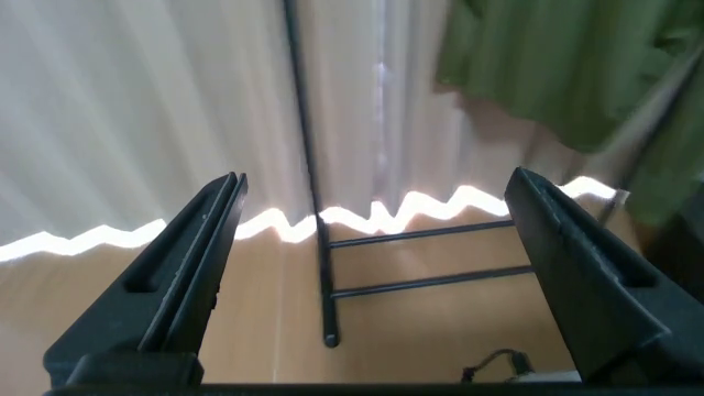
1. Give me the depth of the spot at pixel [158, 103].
84.9 centimeters.
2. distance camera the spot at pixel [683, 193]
60.1 centimeters.
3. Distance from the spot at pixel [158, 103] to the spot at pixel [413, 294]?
78.4 centimeters.
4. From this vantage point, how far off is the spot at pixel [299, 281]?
97.2 centimeters.
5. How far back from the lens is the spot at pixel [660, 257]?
85.4 centimeters.
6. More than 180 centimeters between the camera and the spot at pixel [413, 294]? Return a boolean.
False
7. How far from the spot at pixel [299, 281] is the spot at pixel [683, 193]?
83.9 centimeters.
